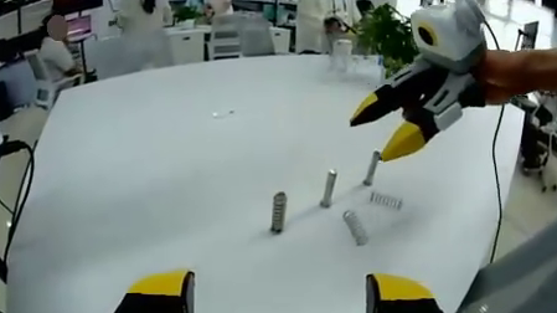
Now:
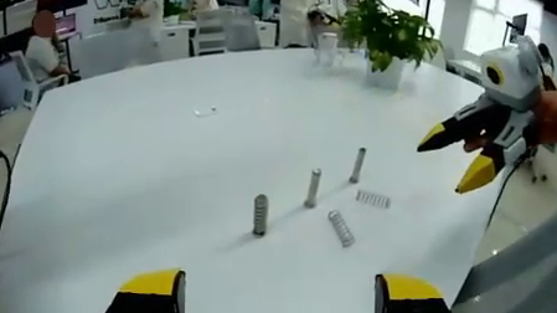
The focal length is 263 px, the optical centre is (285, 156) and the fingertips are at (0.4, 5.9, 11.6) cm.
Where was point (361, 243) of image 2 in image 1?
[375, 243]
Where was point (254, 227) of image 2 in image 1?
[272, 224]
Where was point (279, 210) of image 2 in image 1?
[296, 209]
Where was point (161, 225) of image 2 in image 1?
[177, 222]
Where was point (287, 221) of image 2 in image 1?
[303, 220]
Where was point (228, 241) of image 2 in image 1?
[245, 238]
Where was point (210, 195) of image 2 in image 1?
[227, 194]
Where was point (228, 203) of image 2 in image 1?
[244, 202]
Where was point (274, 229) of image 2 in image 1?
[291, 227]
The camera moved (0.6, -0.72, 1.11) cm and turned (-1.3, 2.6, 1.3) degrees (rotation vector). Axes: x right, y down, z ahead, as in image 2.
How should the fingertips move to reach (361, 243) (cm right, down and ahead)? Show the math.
Same point in image 1: (375, 243)
Lens distortion: too large to triangulate
Depth by eye ≈ 30.3 cm
Right of the camera ≈ 9.4 cm
Down from the camera ≈ 10.8 cm
From the fingertips = (right, down, depth) - fingertips = (9.4, 10.8, 30.3) - (0.4, 5.9, 11.6) = (9.0, 4.9, 18.7) cm
Between the fingers? no
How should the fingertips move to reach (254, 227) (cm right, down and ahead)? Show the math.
Same point in image 1: (272, 224)
Lens distortion: small
With the camera's turn undone = (272, 224) rotated by (1.3, -2.6, -1.3) degrees = (262, 218)
Parallax in y = 218 - 227 = -9 px, too small to triangulate
Depth by eye ≈ 29.7 cm
Right of the camera ≈ -3.5 cm
Down from the camera ≈ 8.3 cm
From the fingertips = (right, down, depth) - fingertips = (-3.5, 8.3, 29.7) - (0.4, 5.9, 11.6) = (-3.9, 2.4, 18.1) cm
Between the fingers? no
